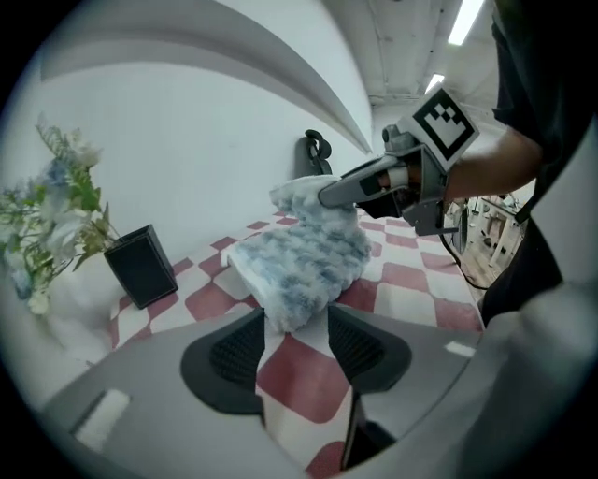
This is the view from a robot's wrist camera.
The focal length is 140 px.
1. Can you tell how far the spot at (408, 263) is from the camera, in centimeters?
The depth is 23.5 cm.
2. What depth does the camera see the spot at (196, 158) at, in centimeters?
About 33.0 cm.
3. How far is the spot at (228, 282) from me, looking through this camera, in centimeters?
Estimated at 23.3 cm.
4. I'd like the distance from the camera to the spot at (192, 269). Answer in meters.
About 0.267 m from the camera.
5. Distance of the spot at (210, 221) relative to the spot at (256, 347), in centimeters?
That's roughly 44.0 cm.
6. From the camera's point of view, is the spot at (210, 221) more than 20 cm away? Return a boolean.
true
